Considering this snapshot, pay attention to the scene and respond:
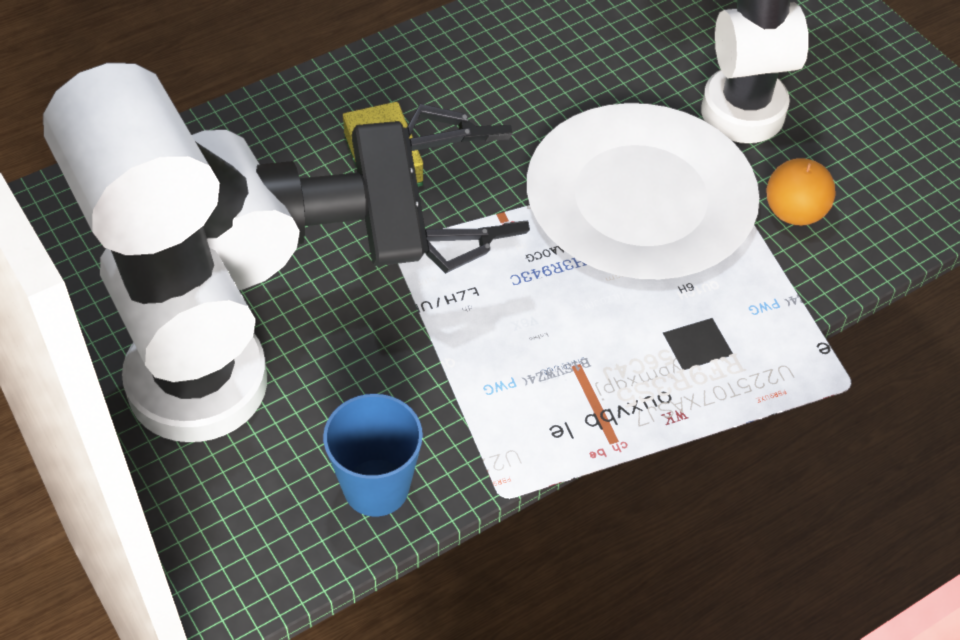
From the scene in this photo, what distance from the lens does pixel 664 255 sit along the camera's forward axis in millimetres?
1504

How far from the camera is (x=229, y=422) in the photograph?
1.359 metres

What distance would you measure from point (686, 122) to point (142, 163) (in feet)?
2.423

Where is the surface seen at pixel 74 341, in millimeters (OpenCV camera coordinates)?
(-229, 12, 806)

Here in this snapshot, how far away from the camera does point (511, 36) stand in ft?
5.611

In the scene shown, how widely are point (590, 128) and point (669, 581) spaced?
82.0 centimetres

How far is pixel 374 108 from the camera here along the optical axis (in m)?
1.584

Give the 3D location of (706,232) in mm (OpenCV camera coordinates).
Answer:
(242, -93, 1526)

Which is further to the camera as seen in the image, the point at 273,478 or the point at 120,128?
the point at 273,478

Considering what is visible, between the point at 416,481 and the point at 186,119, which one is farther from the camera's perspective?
the point at 186,119

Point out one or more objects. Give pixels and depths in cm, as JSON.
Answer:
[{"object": "cup", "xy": [373, 450], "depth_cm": 134.8}]

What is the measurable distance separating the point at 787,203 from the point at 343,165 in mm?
484

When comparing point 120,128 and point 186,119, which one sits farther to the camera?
point 186,119

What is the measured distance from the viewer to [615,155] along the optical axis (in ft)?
5.229

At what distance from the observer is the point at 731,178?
156.8 centimetres

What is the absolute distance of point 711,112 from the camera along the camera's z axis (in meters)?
1.609

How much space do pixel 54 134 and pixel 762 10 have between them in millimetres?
761

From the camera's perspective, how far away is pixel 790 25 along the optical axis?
1.519 metres
